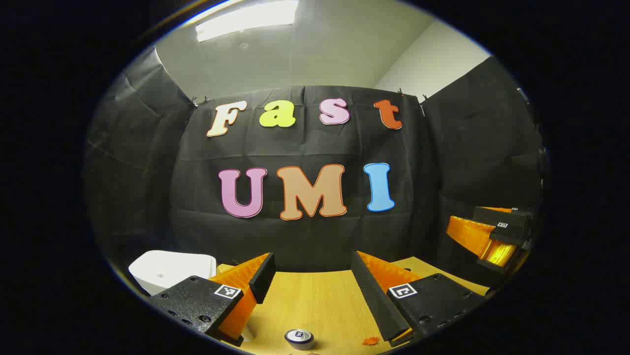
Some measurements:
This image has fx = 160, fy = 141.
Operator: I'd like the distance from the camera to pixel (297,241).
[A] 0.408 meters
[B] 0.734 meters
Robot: B
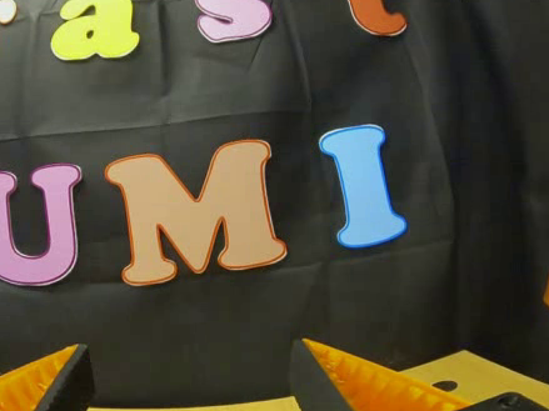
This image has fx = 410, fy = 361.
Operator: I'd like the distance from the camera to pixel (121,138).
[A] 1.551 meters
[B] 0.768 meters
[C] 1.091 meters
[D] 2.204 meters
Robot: B
